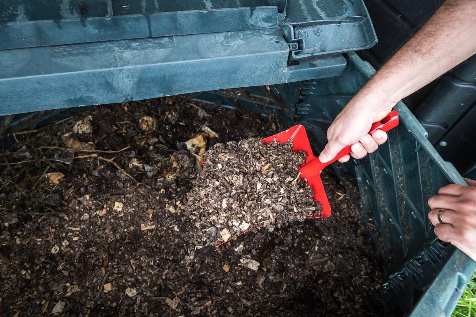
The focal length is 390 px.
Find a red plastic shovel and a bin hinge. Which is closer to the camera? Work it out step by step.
Red plastic shovel: at (315, 161), depth ≈ 66.5 cm
Bin hinge: at (292, 43), depth ≈ 60.2 cm
Comparison: 60.2 < 66.5
Closer: bin hinge
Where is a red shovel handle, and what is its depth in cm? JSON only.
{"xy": [376, 125], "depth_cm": 55.1}
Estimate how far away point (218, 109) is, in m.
0.850
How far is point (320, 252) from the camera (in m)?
0.712
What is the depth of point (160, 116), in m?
0.818
